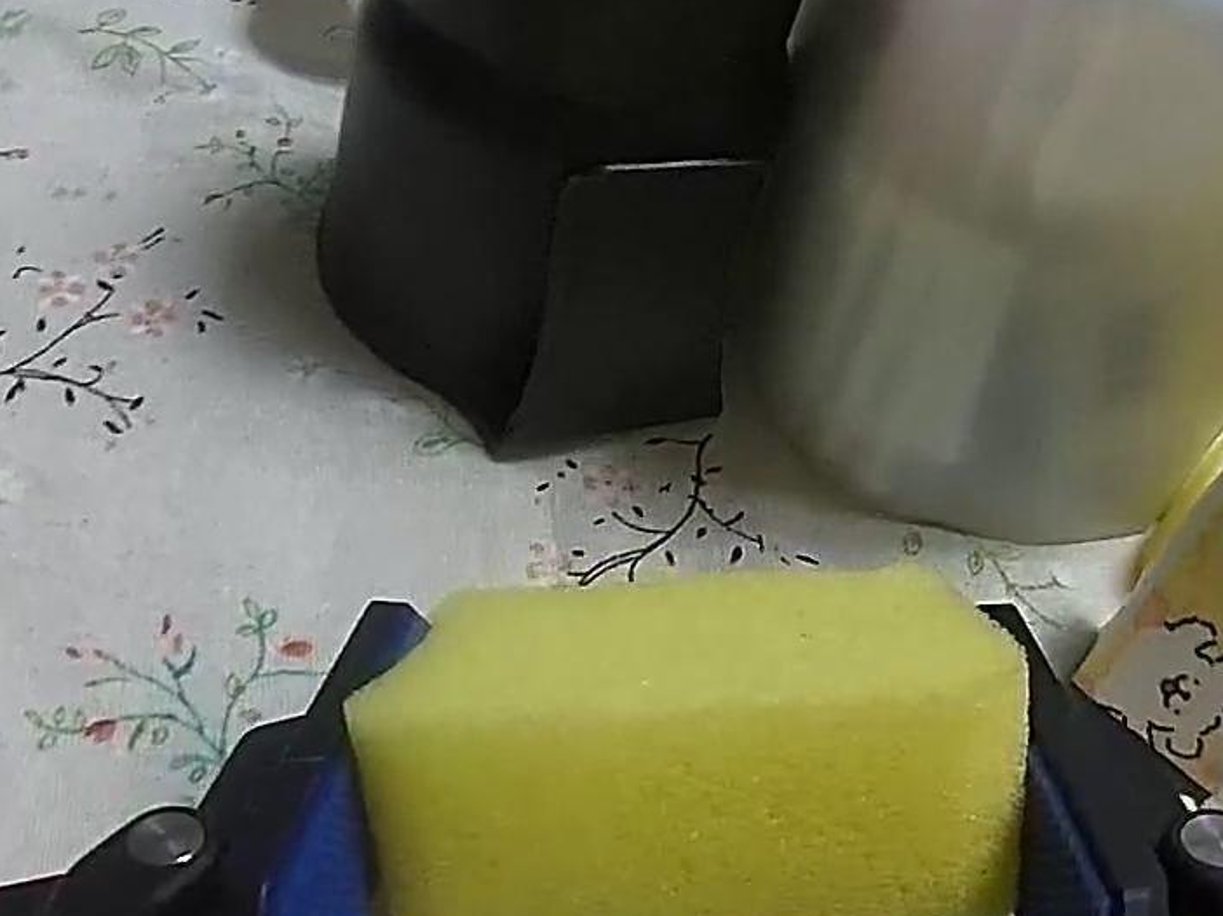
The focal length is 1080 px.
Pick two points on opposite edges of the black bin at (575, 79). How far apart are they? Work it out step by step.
Actual size ~ 7.3 cm
Edges: (361, 25), (779, 127)
Size in the image = sqrt((779 - 361)**2 + (127 - 25)**2) = 430 px
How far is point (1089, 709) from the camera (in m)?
0.094
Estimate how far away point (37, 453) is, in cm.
16.0
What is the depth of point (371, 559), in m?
0.169
